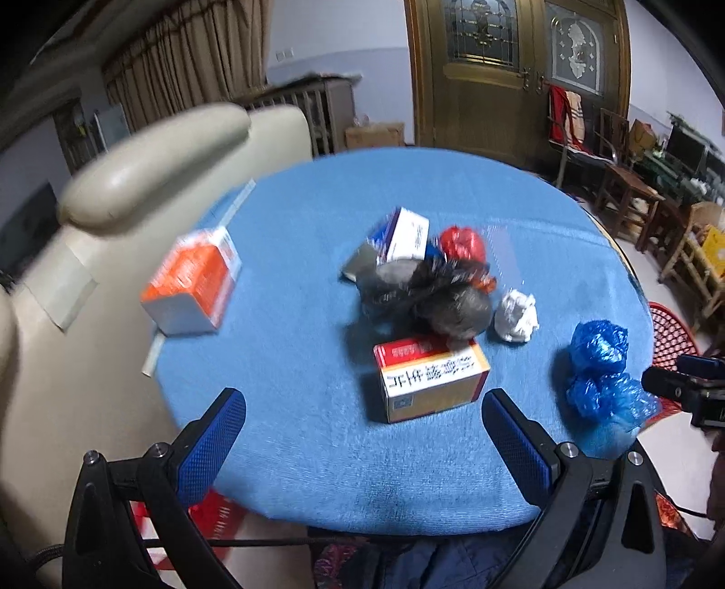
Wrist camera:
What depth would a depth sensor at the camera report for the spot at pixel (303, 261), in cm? 35.8 cm from the camera.
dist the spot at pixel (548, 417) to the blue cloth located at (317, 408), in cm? I get 20.3 cm.
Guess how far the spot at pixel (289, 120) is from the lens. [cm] That's 73.3 cm.
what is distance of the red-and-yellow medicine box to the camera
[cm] 17.4 cm, roughly.
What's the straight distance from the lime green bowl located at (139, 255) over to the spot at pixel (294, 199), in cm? I can't tell, because I don't see any lime green bowl.
